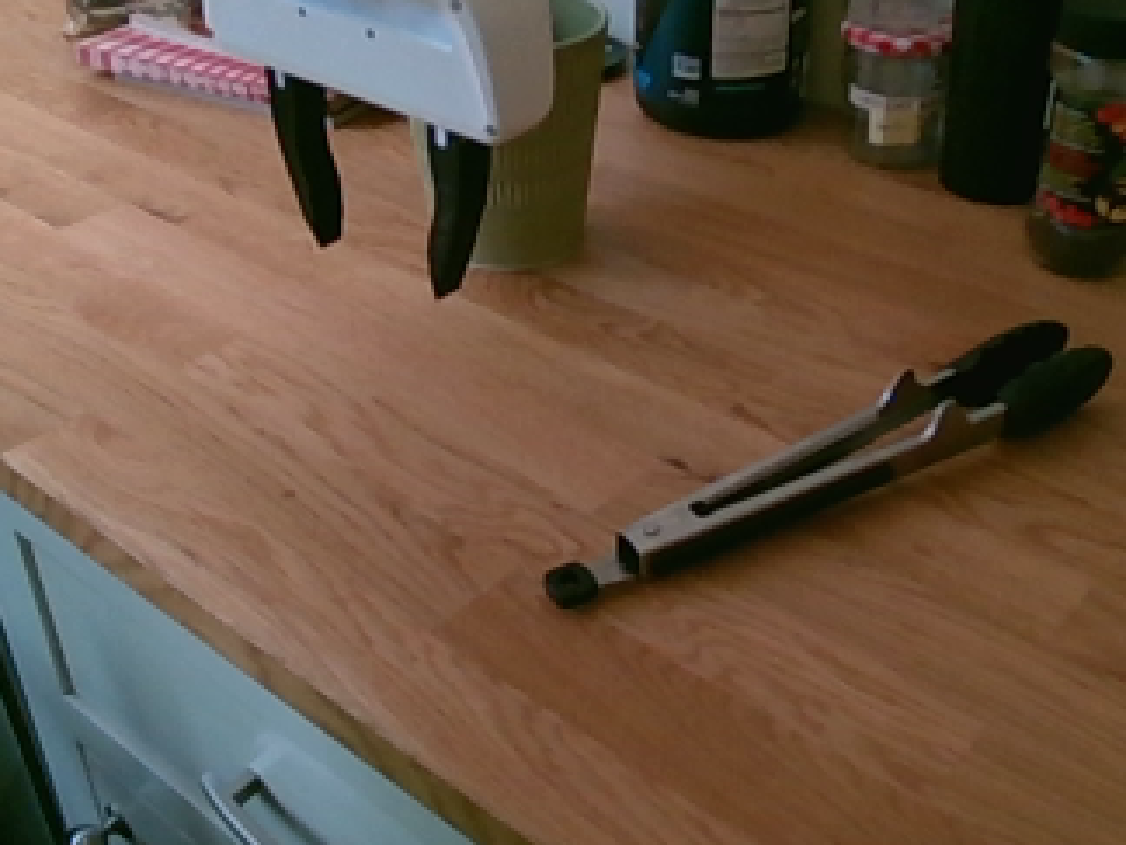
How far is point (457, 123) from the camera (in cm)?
60.6
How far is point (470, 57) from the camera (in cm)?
57.8
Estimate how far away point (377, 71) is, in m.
0.620
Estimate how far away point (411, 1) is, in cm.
59.2
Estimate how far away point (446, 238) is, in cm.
65.1
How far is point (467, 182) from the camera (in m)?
0.643
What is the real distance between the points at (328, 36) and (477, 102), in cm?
9.3
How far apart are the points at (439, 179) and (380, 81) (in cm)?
5.1
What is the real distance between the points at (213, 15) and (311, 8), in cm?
7.5
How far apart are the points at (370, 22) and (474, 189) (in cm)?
9.1
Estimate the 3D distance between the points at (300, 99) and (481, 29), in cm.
14.9
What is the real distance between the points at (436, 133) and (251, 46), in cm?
11.7
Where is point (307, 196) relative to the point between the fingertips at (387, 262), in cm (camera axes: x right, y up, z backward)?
-4.1, 3.4, 0.0
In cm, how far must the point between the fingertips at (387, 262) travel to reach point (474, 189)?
7.9
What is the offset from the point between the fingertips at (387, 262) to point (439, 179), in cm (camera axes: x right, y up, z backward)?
3.6, 3.4, 6.8
